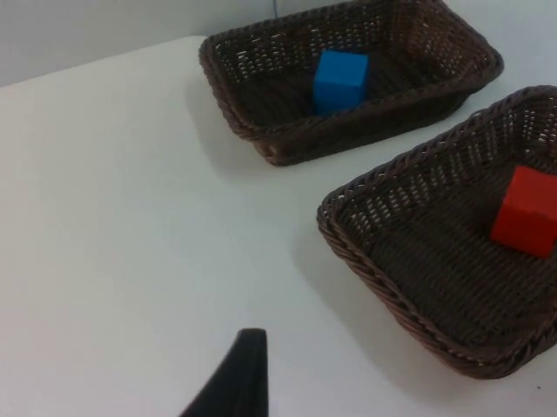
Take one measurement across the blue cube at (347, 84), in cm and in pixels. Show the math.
True size ≈ 5.3 cm
Edges: (314, 81), (365, 86)
Size in the image = sqrt((365 - 314)^2 + (86 - 81)^2) = 51 px
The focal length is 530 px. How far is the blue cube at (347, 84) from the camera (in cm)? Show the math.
Depth = focal length * true size / size in the image = 530 * 5.3 / 51 = 55.1 cm
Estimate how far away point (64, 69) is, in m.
0.703
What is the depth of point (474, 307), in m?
0.433
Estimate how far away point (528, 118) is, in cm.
52.7
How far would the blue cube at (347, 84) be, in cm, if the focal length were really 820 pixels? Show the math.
Depth = focal length * true size / size in the image = 820 * 5.3 / 51 = 85.2 cm
